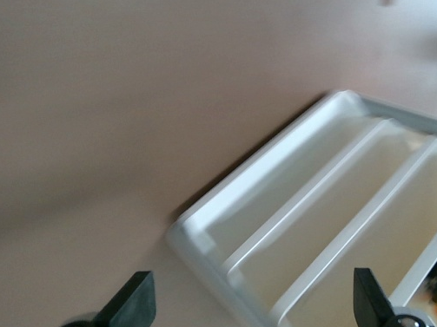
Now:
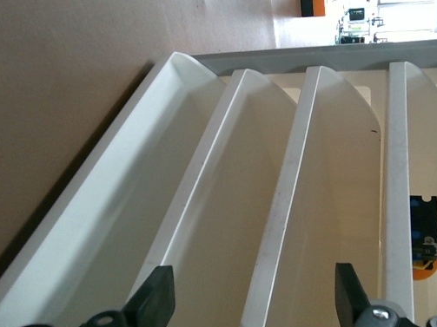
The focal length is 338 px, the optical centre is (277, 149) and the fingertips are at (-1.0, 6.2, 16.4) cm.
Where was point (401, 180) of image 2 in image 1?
out of view
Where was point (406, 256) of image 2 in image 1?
[413, 287]
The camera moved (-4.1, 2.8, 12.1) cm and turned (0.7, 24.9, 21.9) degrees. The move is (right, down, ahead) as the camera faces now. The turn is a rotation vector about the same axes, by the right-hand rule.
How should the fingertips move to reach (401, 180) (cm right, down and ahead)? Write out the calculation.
Match in image 1: out of view, so can't triangulate
Depth by eye ≈ 19.0 cm
Right of the camera = (x - centre x) × depth / focal length = (401 - 277) × 19.0 / 338 = 7.0 cm
Down from the camera = (y - centre y) × depth / focal length = (180 - 149) × 19.0 / 338 = 1.7 cm
From the fingertips = (right, down, depth) - fingertips = (7.0, 1.7, 19.0) - (-1.0, 6.2, 16.4) = (8.0, -4.5, 2.6) cm
Would the fingertips close on that exact spot? no
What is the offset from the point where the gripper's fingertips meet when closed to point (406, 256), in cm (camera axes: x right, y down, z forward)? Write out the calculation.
Match in image 1: (413, 287)
Lens distortion: small
Without the rotation = (413, 287) rotated by (-0.7, -24.9, -21.9) degrees = (301, 249)
Parallax in x = 301 - 406 = -105 px
Pixels from centre = 301 - 277 = 24 px
Depth = (focal length × move right - pixels from centre × move ahead) / parallax = (338 × (-4.1) - 24 × 12.1) / (-105) = (-1385.8 - 290.4) / (-105) = -1676.2 / (-105) = 16.0 cm
Right of the camera = (x - centre x) × depth / focal length = (406 - 277) × 16.0 / 338 = 6.1 cm
Down from the camera = (y - centre y) × depth / focal length = (256 - 149) × 16.0 / 338 = 5.1 cm
From the fingertips = (right, down, depth) - fingertips = (6.1, 5.1, 16.0) - (-1.0, 6.2, 16.4) = (7.1, -1.1, -0.4) cm
Would the fingertips close on that exact spot? no
